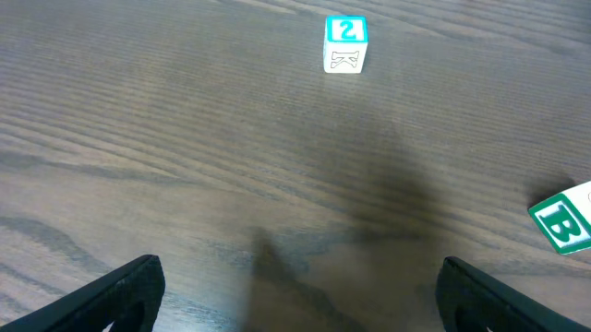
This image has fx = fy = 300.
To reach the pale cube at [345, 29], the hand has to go right.
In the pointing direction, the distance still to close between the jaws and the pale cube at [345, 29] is 16.9cm.
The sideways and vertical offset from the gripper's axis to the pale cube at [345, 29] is 3.5cm to the right and 6.6cm up.
